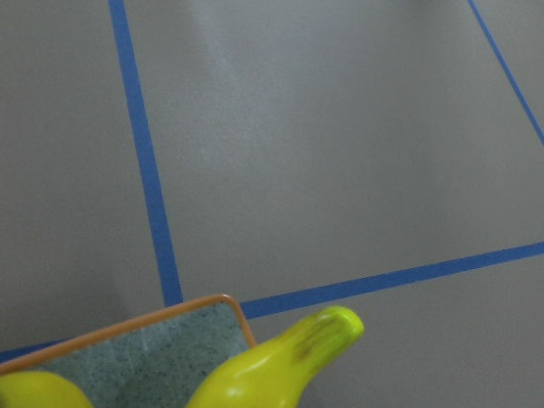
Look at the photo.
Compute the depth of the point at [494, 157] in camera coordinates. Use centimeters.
41.1
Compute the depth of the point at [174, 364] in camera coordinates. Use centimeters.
17.5
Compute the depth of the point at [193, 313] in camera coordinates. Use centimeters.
18.0
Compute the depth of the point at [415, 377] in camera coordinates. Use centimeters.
28.1
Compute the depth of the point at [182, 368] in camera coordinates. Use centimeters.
17.6
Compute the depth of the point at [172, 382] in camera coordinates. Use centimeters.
17.3
